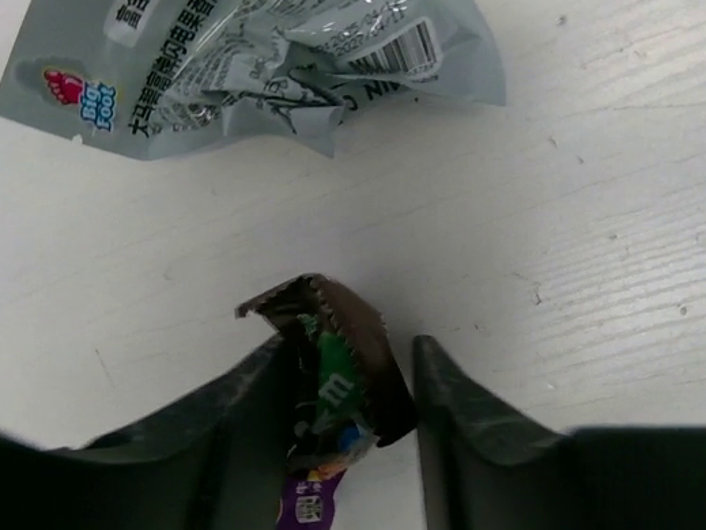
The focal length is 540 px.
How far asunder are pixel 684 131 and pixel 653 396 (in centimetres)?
6.8

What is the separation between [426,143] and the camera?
13.5 centimetres

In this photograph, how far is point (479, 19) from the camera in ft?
0.378

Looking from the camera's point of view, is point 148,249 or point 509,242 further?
point 148,249

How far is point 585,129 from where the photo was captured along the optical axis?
0.124m

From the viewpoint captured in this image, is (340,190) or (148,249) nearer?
(340,190)

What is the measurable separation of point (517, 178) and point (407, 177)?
0.091ft

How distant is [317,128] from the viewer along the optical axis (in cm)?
11.6

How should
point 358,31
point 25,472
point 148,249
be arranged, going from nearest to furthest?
1. point 25,472
2. point 358,31
3. point 148,249

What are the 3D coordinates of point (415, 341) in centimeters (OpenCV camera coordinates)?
(1.6, 2.0, 13.7)

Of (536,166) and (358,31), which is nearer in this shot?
(358,31)

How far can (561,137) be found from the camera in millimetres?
126

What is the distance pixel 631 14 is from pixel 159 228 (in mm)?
136

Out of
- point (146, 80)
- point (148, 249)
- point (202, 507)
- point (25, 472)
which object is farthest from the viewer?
point (148, 249)

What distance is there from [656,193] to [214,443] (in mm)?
112

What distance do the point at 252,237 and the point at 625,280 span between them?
0.332ft

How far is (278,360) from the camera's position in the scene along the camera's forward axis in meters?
0.122

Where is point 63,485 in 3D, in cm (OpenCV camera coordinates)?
(-2.5, 1.9, 4.5)

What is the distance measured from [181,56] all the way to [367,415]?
95mm

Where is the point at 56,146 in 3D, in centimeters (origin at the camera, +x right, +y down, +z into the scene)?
(-9.0, -3.6, 16.6)

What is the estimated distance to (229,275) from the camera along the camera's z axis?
6.37 inches

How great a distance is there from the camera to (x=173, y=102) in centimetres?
12.4

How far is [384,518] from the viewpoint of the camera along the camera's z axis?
0.171m
